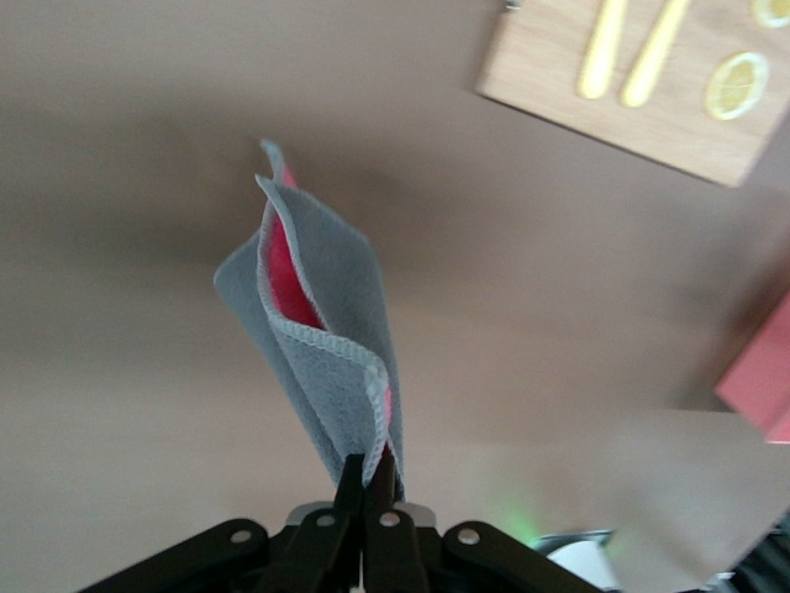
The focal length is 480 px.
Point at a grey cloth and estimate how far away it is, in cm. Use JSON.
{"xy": [336, 371], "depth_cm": 16.3}
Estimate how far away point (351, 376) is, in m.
0.160
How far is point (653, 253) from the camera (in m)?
0.533
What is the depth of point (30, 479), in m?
0.441
